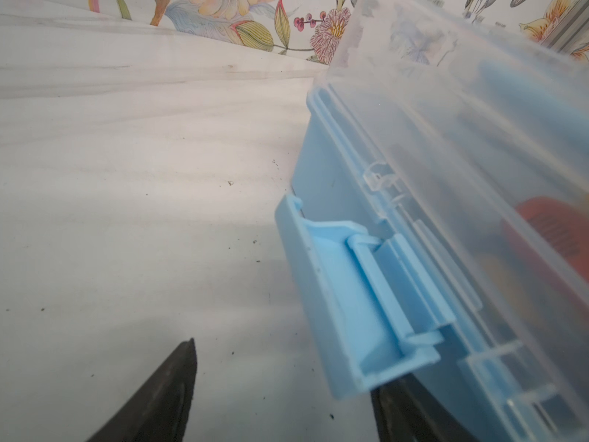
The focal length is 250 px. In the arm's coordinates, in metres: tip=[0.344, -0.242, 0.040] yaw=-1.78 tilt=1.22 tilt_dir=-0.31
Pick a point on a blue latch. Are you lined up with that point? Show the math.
Blue latch: pixel (397, 319)
Going straight down, the gripper lands at: (261, 378)
Offset right in the image: about 0.028 m
Offset up in the image: about 0.003 m
Image right, in the arm's axes = (cos(yaw), sin(yaw)) = (cos(-1.78), sin(-1.78)) = (-0.208, -0.978)
Image up, in the arm's axes = (-sin(yaw), cos(yaw)) = (0.978, -0.208)
Move = offset right * image right + offset up * image up = 0.028 * (-0.208, -0.978) + 0.003 * (0.978, -0.208) = (-0.003, -0.028) m
Target = tip + move = (0.344, -0.242) + (-0.003, -0.028) = (0.341, -0.270) m
Length of the move = sqrt((-0.003)^2 + (-0.028)^2) = 0.028 m
Lined up (within 0.02 m)? 0.028 >= 0.02, so no
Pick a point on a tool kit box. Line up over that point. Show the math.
Tool kit box: pixel (426, 270)
Going straight down, the gripper lands at: (261, 378)
Offset right in the image: about 0.040 m
Offset up in the image: about 0.017 m
Image right, in the arm's axes = (cos(yaw), sin(yaw)) = (cos(-1.78), sin(-1.78)) = (-0.208, -0.978)
Image up, in the arm's axes = (-sin(yaw), cos(yaw)) = (0.978, -0.208)
Move = offset right * image right + offset up * image up = 0.040 * (-0.208, -0.978) + 0.017 * (0.978, -0.208) = (0.008, -0.043) m
Target = tip + move = (0.344, -0.242) + (0.008, -0.043) = (0.352, -0.285) m
Length of the move = sqrt(0.008^2 + (-0.043)^2) = 0.044 m
Lined up before moving (within 0.02 m)? 0.044 >= 0.02, so no
